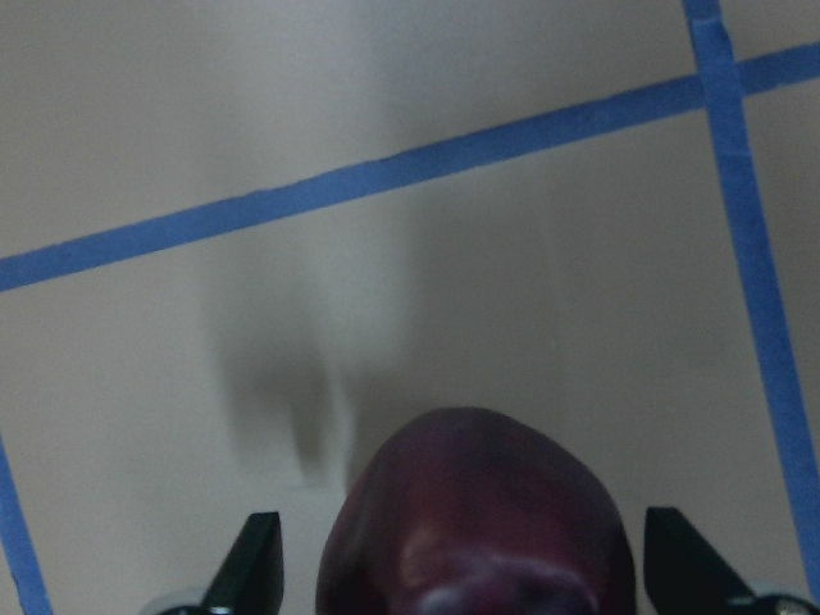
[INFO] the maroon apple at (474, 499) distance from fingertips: 2 centimeters
